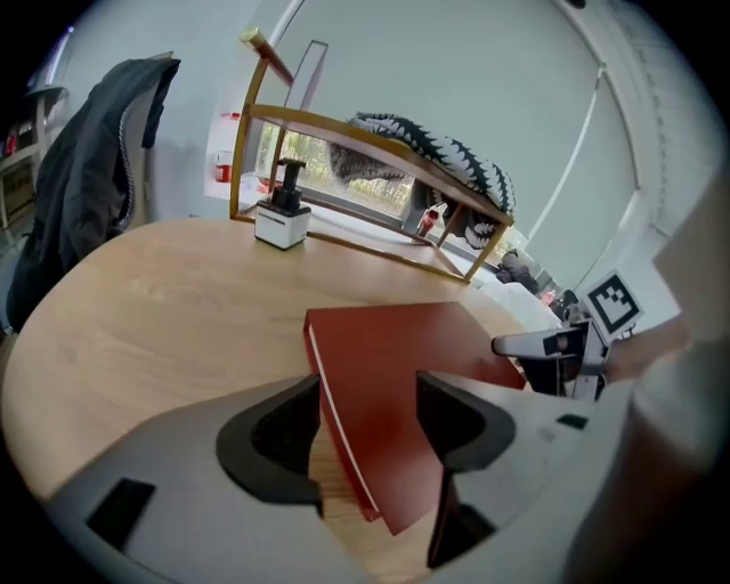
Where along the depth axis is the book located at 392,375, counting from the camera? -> Depth: 12.6 cm.
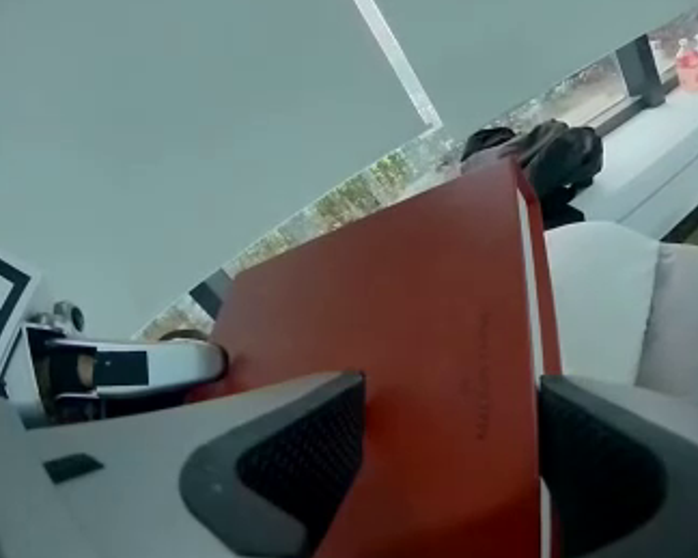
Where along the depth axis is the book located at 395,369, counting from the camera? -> Depth: 12.4 cm.
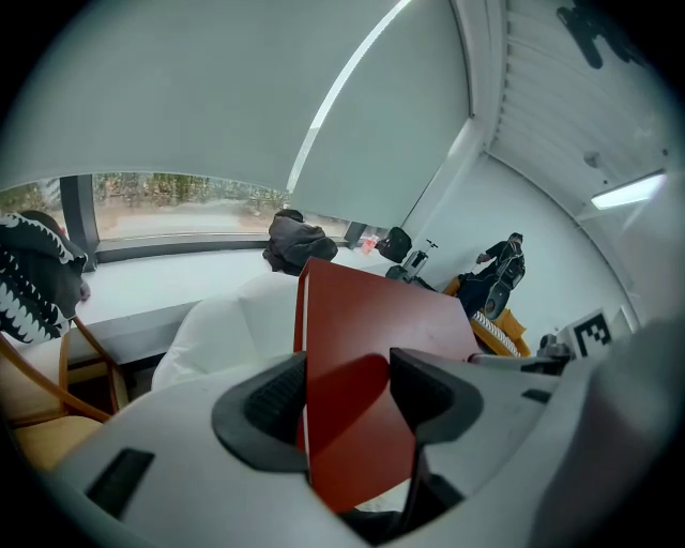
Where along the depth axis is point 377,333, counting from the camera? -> Depth: 10.3 cm.
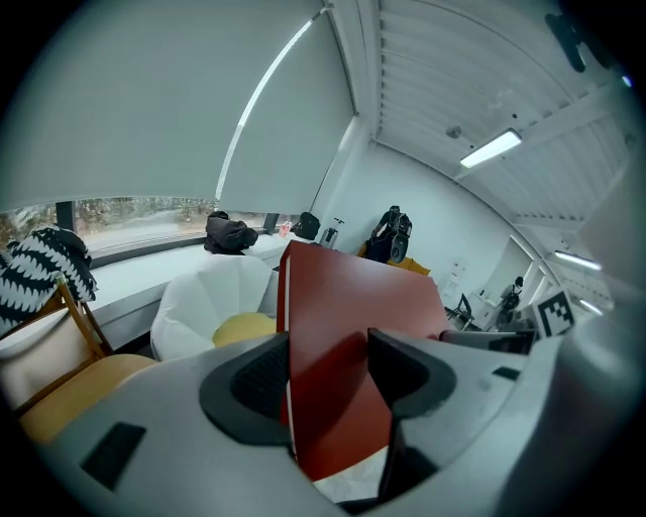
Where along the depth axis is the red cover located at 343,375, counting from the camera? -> Depth: 9.9 cm.
